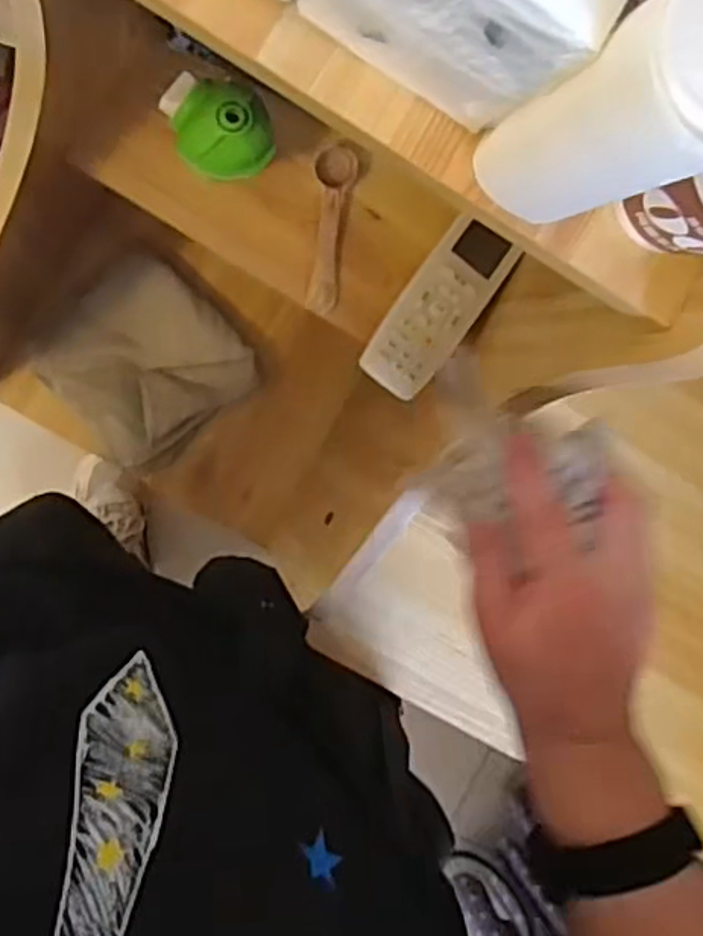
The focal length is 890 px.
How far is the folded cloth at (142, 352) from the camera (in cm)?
81.3
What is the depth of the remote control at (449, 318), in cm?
60.2
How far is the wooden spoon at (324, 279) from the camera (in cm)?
60.8
